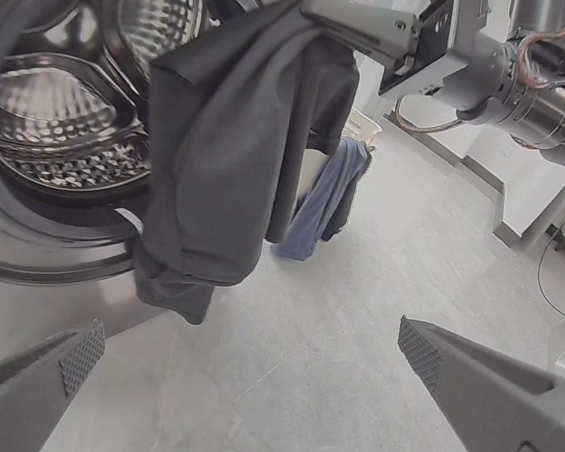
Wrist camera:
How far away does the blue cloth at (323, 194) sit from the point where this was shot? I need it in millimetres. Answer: Approx. 762 mm
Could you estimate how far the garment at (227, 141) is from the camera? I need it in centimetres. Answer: Approx. 17.7 cm
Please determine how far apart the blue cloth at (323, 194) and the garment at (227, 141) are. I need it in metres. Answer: Approx. 0.600 m
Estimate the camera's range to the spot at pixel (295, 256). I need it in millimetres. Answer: Approx. 857 mm
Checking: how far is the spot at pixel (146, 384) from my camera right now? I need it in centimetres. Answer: Approx. 52.0 cm
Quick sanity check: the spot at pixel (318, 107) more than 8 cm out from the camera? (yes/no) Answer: Yes
